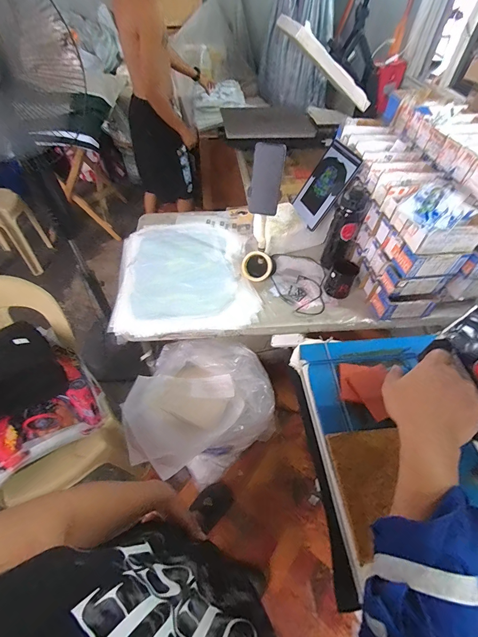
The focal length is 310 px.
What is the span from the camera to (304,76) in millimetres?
2177

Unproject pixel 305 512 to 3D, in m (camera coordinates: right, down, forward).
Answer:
(0.272, 0.787, 1.274)

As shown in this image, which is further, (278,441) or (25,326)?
(278,441)

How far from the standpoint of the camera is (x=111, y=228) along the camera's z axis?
8.586 feet

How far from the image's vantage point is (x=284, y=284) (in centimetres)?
104.3

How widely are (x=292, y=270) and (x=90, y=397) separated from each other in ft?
2.645

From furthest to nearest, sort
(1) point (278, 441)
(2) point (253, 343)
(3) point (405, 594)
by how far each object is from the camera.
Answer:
(2) point (253, 343), (1) point (278, 441), (3) point (405, 594)

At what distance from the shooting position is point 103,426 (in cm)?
103.5

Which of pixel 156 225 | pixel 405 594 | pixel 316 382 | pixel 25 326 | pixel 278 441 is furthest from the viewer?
pixel 278 441

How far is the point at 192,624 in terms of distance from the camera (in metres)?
0.275

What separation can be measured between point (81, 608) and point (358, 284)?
1042mm

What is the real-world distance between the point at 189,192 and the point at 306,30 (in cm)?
101.9

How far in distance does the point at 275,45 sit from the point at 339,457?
2.734 meters

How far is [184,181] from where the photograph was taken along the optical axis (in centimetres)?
200.7

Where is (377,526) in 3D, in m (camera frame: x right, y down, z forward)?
(0.135, 0.203, 0.306)

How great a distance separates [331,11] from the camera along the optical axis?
6.462 feet

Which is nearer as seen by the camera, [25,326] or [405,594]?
[405,594]

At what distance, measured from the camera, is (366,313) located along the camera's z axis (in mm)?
986

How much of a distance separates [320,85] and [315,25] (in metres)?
0.328

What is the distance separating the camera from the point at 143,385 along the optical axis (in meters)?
1.054

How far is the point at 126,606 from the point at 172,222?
1.197m

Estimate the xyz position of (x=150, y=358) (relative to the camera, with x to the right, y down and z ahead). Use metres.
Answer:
(-0.318, 0.145, 1.131)

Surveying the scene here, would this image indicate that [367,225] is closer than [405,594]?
No
